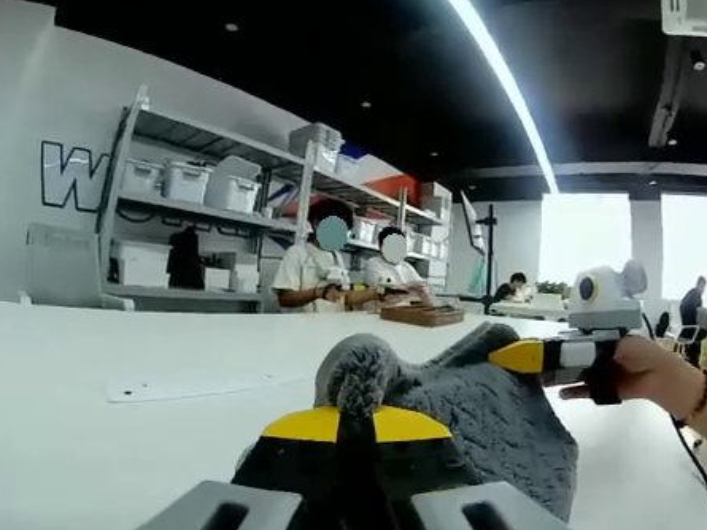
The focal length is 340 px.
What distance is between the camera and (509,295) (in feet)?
13.537

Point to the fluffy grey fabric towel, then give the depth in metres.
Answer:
[513, 424], 0.198 metres

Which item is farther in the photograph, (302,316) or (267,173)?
(267,173)

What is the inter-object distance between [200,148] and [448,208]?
3.846m

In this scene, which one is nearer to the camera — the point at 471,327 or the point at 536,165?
the point at 471,327

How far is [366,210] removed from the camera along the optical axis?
4.194 metres

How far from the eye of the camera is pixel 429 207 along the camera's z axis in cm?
500.2

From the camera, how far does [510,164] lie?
454.4 centimetres

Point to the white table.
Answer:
[29,432]

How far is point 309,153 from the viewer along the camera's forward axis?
2.622 meters

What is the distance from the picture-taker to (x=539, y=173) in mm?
4830

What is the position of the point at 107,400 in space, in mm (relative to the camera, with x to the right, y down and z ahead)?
(-276, 154, 279)

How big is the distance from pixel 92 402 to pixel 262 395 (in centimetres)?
22.3

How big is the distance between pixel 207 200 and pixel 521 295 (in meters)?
3.456

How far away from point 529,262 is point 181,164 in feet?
18.319

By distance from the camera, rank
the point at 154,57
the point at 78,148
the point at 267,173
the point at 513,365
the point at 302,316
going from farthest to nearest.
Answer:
1. the point at 267,173
2. the point at 154,57
3. the point at 78,148
4. the point at 302,316
5. the point at 513,365

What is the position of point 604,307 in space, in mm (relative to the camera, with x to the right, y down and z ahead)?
(239, 42, 253)

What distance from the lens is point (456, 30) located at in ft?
6.868

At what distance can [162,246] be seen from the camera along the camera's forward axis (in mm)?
2053
